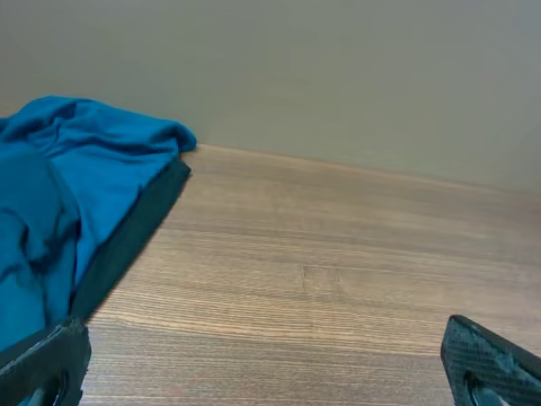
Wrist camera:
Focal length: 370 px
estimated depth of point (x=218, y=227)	428 millimetres
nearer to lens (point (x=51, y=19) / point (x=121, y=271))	point (x=121, y=271)
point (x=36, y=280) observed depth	279 millimetres
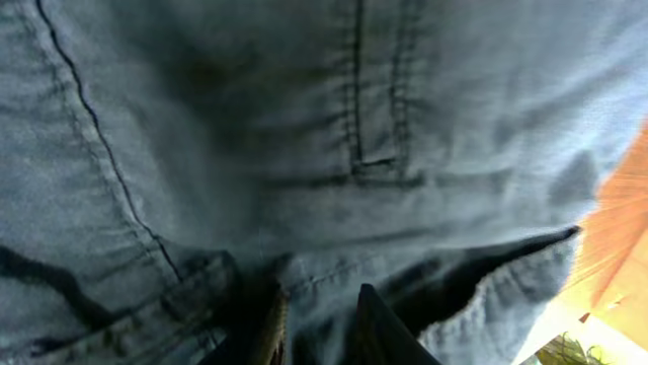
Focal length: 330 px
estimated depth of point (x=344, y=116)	83 millimetres
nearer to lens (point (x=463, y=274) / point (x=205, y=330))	point (x=205, y=330)
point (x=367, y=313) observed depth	78 millimetres
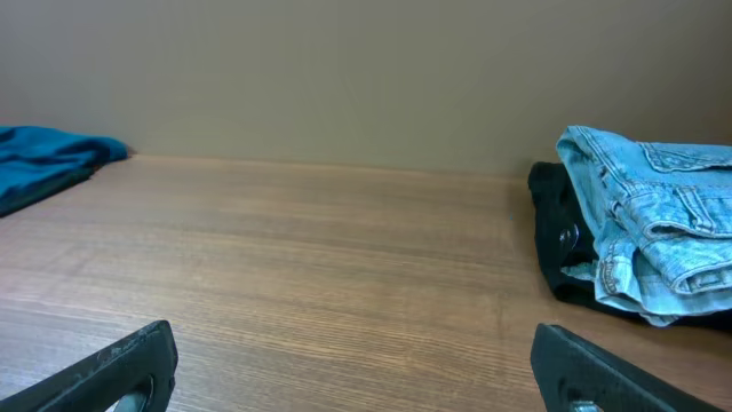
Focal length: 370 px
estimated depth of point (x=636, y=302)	299 millimetres
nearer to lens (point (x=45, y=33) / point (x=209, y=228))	point (x=209, y=228)
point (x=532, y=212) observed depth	494 millimetres
